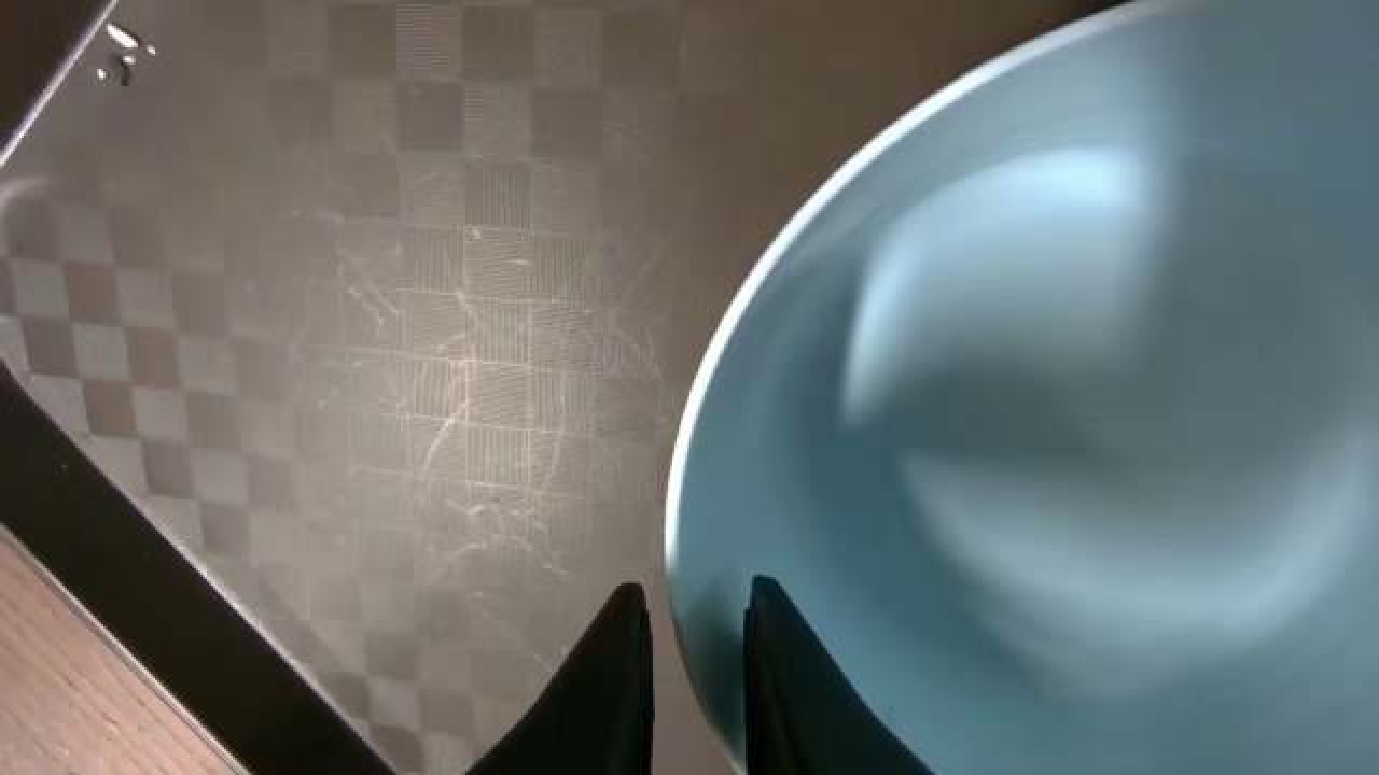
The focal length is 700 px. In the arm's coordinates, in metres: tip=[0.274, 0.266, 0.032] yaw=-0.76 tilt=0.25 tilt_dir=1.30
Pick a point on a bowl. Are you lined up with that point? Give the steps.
Bowl: pixel (1026, 444)
Spot straight below the gripper: (709, 520)
Error right in the image ~ 0.054 m
Error up in the image ~ 0.020 m
Image right, in the arm's axes = (cos(yaw), sin(yaw)) = (cos(-0.76), sin(-0.76)) = (0.725, -0.689)
Image up, in the arm's axes = (-sin(yaw), cos(yaw)) = (0.689, 0.725)
Move = error right * image right + error up * image up = 0.054 * (0.725, -0.689) + 0.020 * (0.689, 0.725) = (0.053, -0.023) m
New position = tip + move = (0.274, 0.266) + (0.053, -0.023) = (0.327, 0.243) m
Length of the move = sqrt(0.053**2 + (-0.023)**2) = 0.058 m
Lined up (within 0.02 m)? 0.058 >= 0.02, so no
